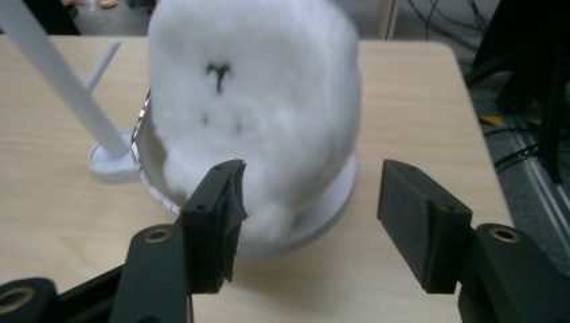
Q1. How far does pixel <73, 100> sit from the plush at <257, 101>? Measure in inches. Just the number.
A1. 7.0

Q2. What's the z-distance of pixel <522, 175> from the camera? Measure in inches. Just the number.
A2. 38.4

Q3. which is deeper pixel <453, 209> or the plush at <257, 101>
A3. plush at <257, 101>

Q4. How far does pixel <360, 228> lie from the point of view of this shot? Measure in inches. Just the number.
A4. 8.9

